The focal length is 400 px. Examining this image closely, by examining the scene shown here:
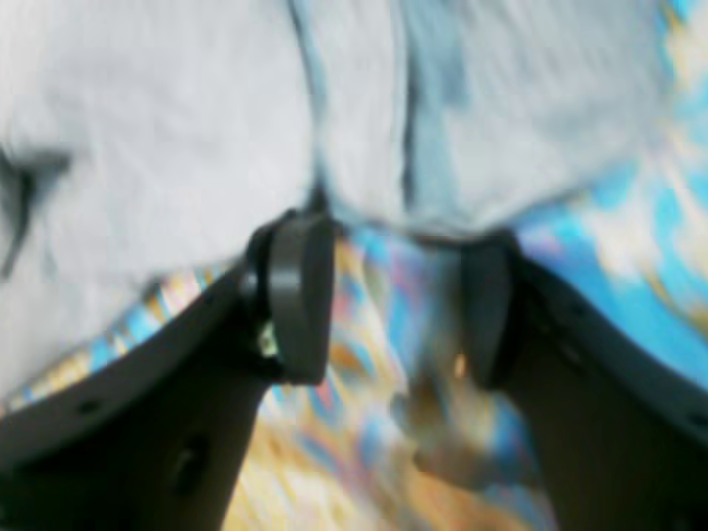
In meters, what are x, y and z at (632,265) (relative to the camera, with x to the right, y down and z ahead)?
(0.069, 0.000, 0.094)

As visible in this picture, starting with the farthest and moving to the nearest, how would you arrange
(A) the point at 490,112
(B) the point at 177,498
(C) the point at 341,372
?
(C) the point at 341,372 > (A) the point at 490,112 > (B) the point at 177,498

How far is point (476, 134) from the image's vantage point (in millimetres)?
98

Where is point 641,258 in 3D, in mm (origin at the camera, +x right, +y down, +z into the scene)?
(71, -2, 93)

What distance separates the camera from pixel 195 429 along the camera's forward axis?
72 mm

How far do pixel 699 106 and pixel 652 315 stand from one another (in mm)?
49

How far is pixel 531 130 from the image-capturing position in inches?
3.61

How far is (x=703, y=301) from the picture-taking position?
0.087 m

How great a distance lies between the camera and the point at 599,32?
86 millimetres

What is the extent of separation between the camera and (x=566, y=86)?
0.286ft

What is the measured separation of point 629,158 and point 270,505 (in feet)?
0.577

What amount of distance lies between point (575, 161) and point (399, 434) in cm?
9.8

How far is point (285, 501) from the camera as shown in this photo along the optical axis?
0.537ft

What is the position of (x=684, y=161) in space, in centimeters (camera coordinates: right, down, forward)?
(7.7, -2.4, 8.7)

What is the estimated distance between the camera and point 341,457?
14.7 centimetres

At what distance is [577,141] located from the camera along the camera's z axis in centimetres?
8.7

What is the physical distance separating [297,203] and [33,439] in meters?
0.089

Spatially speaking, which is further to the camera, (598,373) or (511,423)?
(511,423)

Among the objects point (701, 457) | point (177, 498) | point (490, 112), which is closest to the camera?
point (701, 457)

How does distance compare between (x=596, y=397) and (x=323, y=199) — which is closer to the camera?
(x=596, y=397)

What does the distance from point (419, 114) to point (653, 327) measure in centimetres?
7.9

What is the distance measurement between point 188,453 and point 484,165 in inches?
3.40

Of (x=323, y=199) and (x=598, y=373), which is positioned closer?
(x=598, y=373)
